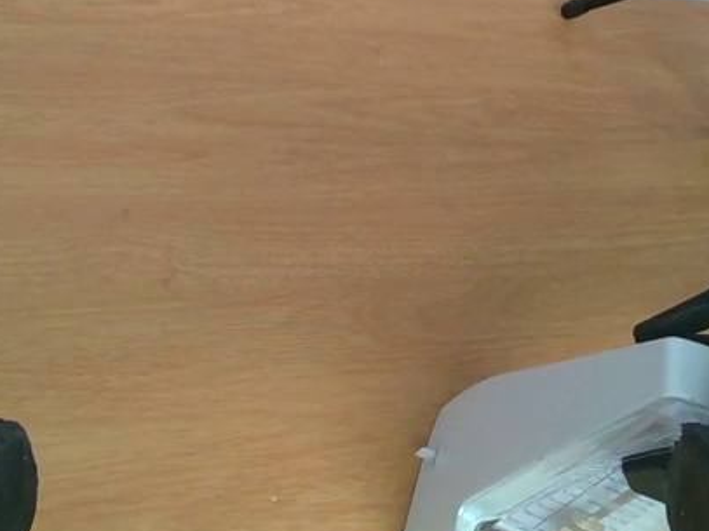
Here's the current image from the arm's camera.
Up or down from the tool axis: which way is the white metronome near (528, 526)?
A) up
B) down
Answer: B) down
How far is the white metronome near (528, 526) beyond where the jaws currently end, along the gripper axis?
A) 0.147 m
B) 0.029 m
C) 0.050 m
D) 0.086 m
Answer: A) 0.147 m
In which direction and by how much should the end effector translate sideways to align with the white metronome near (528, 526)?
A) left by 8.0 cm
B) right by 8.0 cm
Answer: B) right by 8.0 cm
